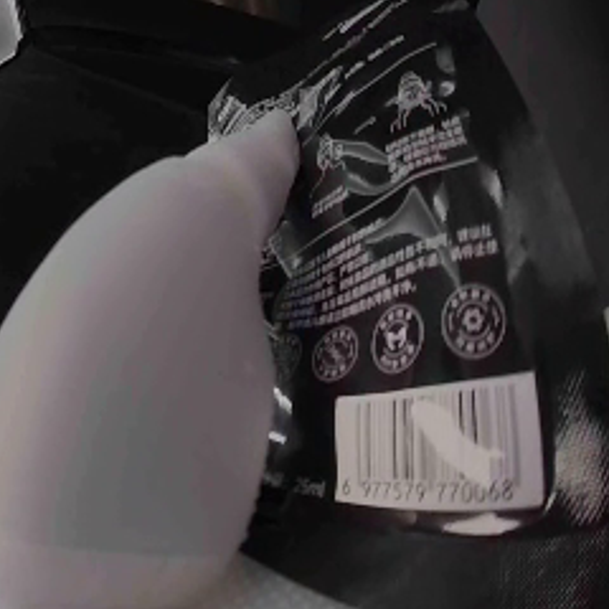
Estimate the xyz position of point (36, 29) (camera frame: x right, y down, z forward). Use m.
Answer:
(-1.074, -0.909, 0.934)

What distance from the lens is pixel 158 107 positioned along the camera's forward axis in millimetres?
926

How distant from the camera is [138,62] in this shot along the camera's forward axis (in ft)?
3.20

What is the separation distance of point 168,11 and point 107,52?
29.9 cm

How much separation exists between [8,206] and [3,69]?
755mm

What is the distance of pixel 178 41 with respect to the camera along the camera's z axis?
3.169ft

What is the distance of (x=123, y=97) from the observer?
924mm

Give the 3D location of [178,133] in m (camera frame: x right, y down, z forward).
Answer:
(-0.352, -0.394, 0.894)

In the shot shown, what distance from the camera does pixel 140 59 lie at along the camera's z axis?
97.8 cm

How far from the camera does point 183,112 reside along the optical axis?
0.93m

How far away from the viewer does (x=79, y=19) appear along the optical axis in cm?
91.0

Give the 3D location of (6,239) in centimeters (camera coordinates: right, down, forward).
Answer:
(-71.1, -10.0, 61.9)

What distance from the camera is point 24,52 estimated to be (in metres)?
0.97

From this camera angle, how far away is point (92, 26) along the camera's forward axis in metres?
0.93
